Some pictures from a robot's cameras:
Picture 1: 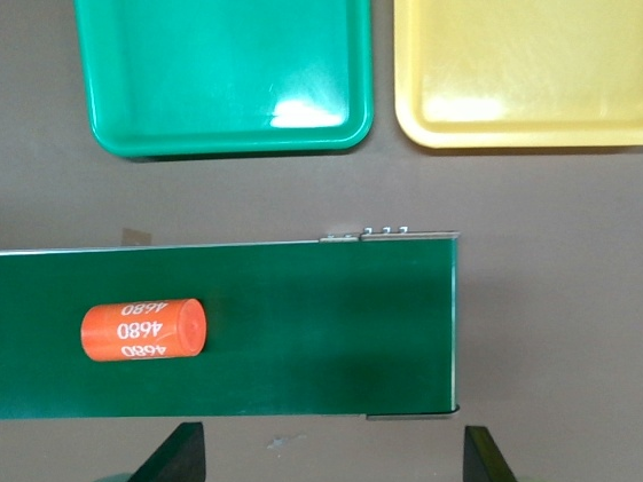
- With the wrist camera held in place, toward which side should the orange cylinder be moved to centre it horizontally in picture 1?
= right
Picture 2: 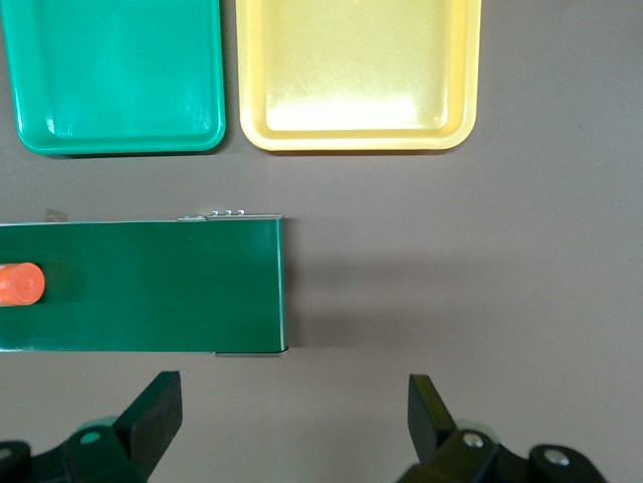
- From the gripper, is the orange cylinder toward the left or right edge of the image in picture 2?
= left
